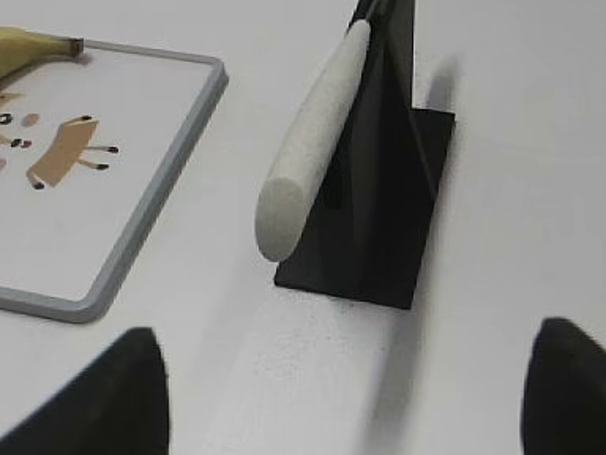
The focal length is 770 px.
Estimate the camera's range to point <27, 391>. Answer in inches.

16.1

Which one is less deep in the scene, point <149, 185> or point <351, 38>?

point <351, 38>

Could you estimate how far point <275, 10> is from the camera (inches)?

23.5

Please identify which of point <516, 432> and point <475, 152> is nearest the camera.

point <516, 432>

